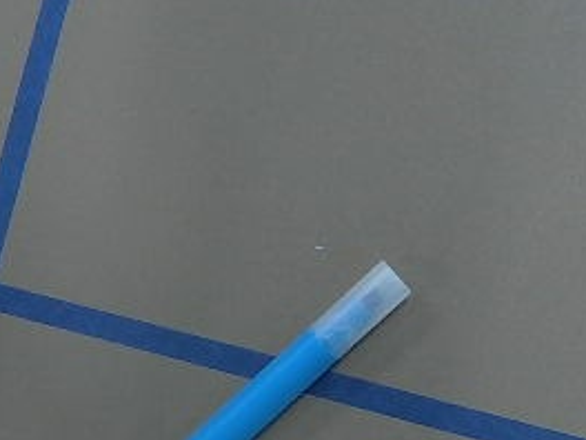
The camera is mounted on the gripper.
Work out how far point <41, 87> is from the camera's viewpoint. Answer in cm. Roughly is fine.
Around 40 centimeters.
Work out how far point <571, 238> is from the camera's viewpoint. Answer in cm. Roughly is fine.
Around 35 centimeters.
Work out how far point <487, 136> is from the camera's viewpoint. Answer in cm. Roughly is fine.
Around 36 centimeters.
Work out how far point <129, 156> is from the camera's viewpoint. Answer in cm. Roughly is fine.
Around 39 centimeters.
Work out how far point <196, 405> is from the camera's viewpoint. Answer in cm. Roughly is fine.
Around 37 centimeters.
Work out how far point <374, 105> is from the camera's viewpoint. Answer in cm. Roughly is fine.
Around 37 centimeters.
